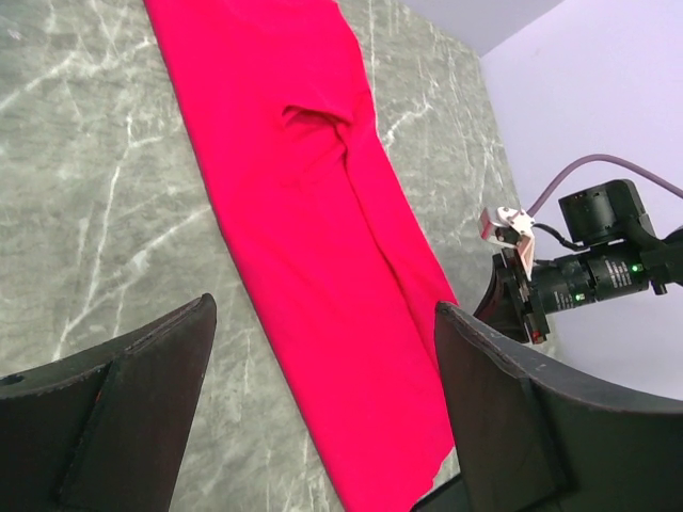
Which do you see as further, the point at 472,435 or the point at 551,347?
the point at 551,347

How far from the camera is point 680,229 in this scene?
1.270ft

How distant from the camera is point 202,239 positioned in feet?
1.13

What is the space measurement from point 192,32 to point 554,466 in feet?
1.43

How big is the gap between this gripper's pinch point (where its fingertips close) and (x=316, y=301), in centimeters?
25.4

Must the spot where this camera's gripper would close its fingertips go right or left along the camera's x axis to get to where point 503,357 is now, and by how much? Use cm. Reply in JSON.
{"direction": "right", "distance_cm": 4.2}

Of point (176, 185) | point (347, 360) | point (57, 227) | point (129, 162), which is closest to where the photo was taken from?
point (57, 227)

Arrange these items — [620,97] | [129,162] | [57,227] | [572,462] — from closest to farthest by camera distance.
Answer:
[572,462] < [57,227] < [129,162] < [620,97]

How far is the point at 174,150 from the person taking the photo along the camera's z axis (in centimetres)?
34.9

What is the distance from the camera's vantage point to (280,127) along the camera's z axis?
0.42 m

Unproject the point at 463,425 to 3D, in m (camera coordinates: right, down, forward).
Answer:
(0.034, 0.046, 0.114)

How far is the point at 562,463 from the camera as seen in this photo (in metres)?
0.06

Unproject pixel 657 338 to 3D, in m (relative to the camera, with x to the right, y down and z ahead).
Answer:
(0.524, 0.132, 0.681)

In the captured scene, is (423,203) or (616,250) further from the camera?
(423,203)

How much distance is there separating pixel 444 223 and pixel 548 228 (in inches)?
6.21

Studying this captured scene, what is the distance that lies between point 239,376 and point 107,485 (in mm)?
258

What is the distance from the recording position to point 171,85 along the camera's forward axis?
0.36 meters

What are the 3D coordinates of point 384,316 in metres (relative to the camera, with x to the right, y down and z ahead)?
(0.049, 0.064, 0.463)

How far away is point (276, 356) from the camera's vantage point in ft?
1.19

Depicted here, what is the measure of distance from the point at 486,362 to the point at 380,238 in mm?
397

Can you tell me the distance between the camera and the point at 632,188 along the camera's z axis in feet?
1.41

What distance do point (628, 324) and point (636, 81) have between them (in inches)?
16.14

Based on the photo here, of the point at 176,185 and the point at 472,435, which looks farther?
the point at 176,185

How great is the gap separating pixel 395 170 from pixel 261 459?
1.253ft

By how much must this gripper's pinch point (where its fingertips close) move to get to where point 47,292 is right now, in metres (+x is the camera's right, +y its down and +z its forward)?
(-0.181, 0.004, 0.114)

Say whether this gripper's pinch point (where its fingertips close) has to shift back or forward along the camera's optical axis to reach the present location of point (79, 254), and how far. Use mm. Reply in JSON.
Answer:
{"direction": "forward", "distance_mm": 132}

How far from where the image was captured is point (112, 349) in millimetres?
95
